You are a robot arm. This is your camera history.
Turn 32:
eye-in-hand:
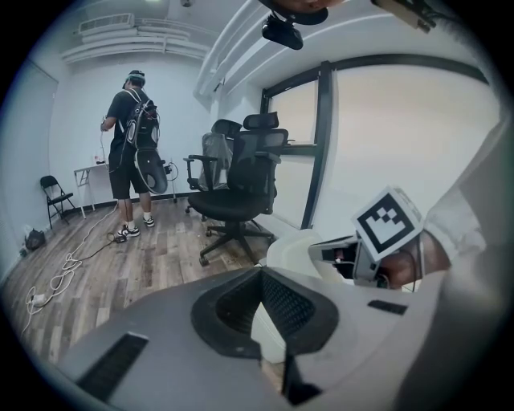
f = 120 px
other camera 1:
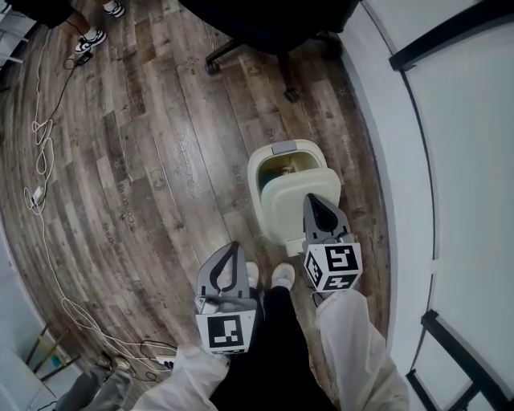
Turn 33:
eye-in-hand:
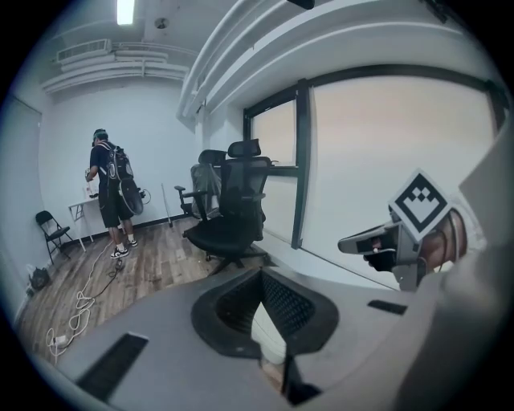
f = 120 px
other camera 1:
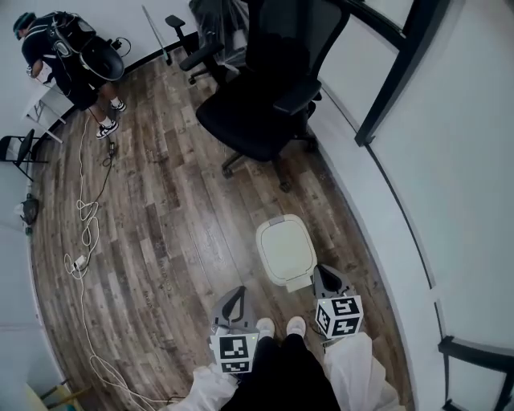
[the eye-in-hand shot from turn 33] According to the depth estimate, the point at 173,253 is 123.6cm from the camera.
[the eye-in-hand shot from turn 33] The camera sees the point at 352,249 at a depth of 17.5cm.
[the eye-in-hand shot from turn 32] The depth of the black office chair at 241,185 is 109.0cm.
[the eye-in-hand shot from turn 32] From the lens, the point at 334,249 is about 17.5cm away.
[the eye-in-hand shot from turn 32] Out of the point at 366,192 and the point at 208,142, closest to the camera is the point at 366,192.
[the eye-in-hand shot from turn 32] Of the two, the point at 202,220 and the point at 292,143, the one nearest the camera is the point at 292,143.
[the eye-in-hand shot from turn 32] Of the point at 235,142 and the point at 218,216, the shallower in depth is the point at 218,216.
